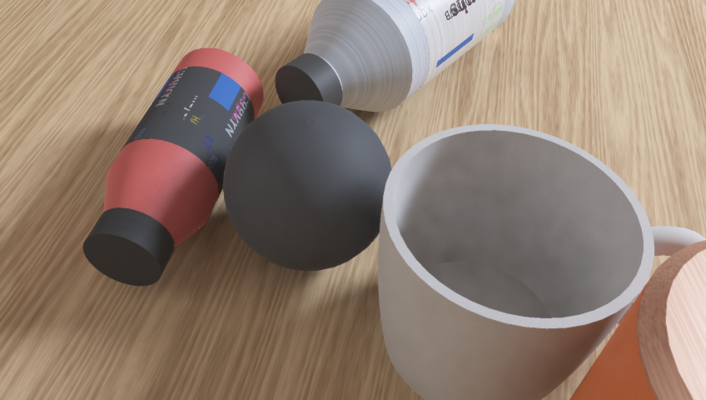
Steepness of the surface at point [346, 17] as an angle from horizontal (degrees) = 33 degrees
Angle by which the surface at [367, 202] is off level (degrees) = 63 degrees
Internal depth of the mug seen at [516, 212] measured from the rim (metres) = 0.067 m
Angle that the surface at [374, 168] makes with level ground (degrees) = 50 degrees
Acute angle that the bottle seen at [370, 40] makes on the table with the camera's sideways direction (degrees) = 51 degrees
